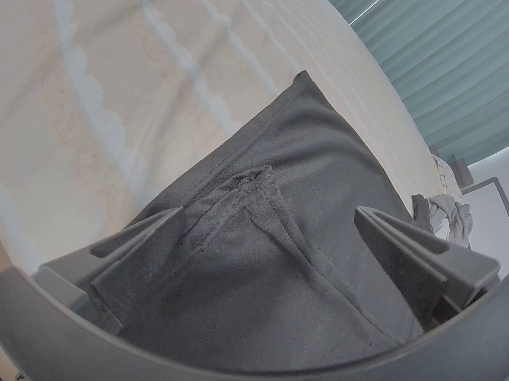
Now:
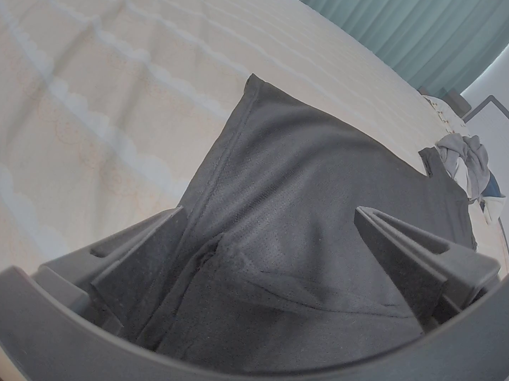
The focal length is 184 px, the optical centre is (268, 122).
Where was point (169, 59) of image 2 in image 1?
[244, 32]
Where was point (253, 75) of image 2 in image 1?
[305, 71]
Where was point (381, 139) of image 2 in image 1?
[384, 168]
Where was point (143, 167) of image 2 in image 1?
[210, 101]
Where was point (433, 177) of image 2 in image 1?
[417, 221]
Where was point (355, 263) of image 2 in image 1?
[339, 249]
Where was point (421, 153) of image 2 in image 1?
[413, 197]
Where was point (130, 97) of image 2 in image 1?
[210, 47]
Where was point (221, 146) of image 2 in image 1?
[270, 112]
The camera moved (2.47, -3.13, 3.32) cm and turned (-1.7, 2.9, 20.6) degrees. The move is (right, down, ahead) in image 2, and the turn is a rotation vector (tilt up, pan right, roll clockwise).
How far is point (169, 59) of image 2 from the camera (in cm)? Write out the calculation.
Same point in image 1: (244, 32)
Lens distortion: too large to triangulate
Depth by eye ≈ 17.3 cm
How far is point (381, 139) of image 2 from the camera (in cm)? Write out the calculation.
Same point in image 1: (384, 168)
Lens distortion: too large to triangulate
Depth by eye ≈ 28.1 cm
